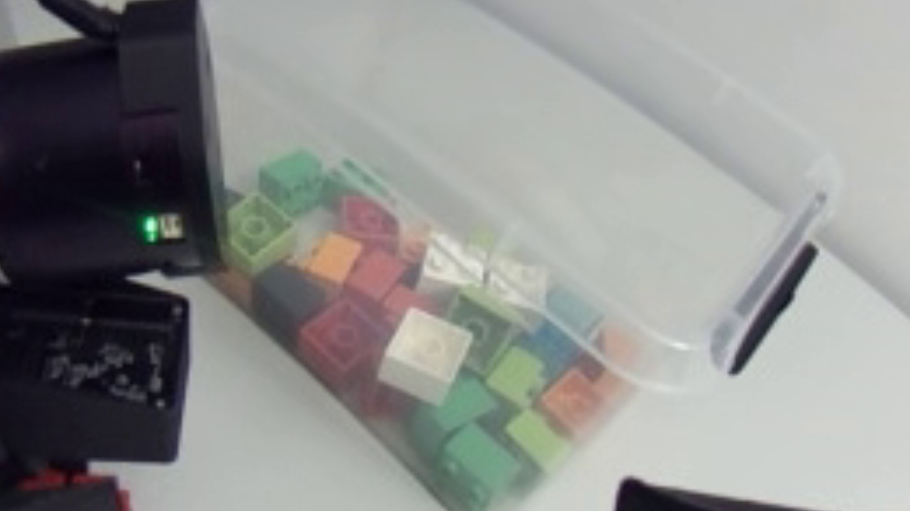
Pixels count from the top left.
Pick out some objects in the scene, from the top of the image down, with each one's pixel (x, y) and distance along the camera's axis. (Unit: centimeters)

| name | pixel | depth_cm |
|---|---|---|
| colored toy block | [295, 183] | 31.6 |
| colored toy block | [362, 218] | 29.4 |
| colored toy block | [260, 236] | 36.0 |
| colored toy block | [446, 264] | 27.2 |
| colored toy block | [376, 274] | 30.7 |
| colored toy block | [526, 285] | 22.8 |
| colored toy block | [285, 299] | 37.6 |
| colored toy block | [344, 344] | 35.4 |
| colored toy block | [428, 351] | 30.7 |
| colored toy block | [516, 376] | 27.6 |
| colored toy block | [467, 400] | 30.6 |
| colored toy block | [575, 400] | 27.4 |
| colored toy block | [544, 446] | 29.7 |

